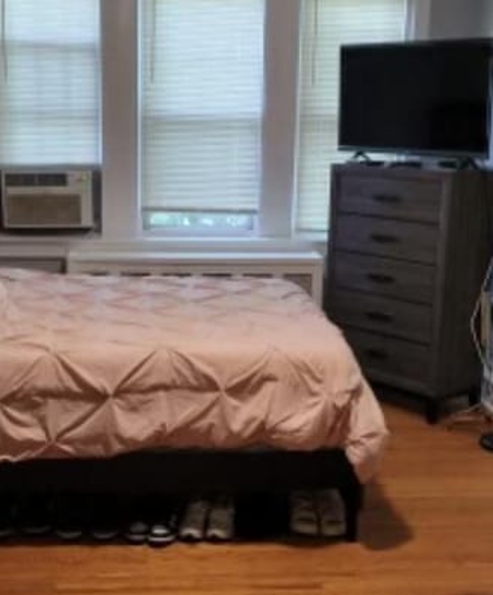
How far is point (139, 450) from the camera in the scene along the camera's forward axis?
3092 millimetres

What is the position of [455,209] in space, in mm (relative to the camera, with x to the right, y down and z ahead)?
(1021, -429, 4238)

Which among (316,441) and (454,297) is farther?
(454,297)

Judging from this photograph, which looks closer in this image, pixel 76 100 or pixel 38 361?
pixel 38 361

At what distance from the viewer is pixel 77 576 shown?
9.66ft

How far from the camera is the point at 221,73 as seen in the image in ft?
16.0

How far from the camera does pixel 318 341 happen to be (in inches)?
127

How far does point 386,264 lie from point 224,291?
38.0 inches

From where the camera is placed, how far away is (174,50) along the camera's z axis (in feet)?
15.8

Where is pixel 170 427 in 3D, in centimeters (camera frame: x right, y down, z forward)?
(-27, 46, 304)

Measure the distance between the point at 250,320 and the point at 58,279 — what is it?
1.21 meters

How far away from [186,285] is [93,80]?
1412mm

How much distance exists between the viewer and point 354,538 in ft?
10.6

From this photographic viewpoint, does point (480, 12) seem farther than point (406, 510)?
Yes

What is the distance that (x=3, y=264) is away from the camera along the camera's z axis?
4.86 meters

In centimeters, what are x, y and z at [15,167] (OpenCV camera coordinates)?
(-129, -73, 480)

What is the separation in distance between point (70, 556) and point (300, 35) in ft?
10.3

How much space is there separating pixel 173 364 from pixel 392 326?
180 cm

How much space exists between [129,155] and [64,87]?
0.51 m

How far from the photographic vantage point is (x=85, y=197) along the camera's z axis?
4845mm

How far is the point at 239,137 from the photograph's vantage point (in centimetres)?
496
